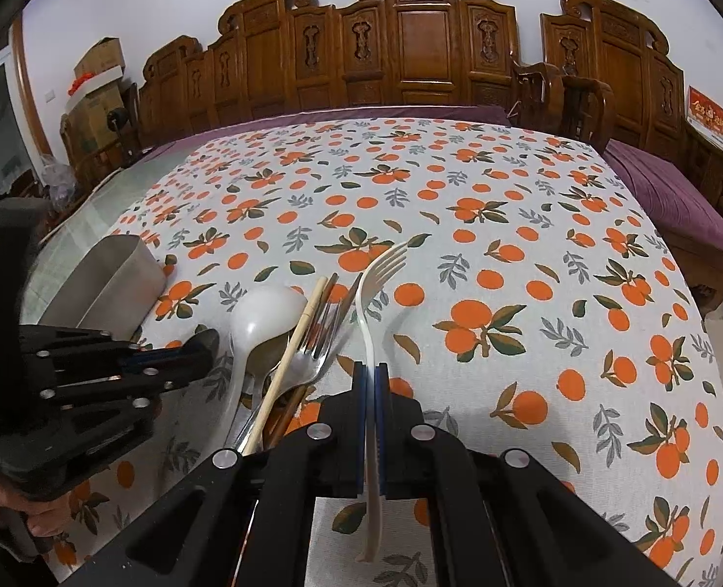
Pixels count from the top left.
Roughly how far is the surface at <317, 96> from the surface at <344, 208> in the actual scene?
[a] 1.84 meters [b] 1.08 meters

[b]

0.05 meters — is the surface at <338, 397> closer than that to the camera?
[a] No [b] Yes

[a]

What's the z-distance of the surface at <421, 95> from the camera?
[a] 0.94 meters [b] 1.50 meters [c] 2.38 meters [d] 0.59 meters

[a]

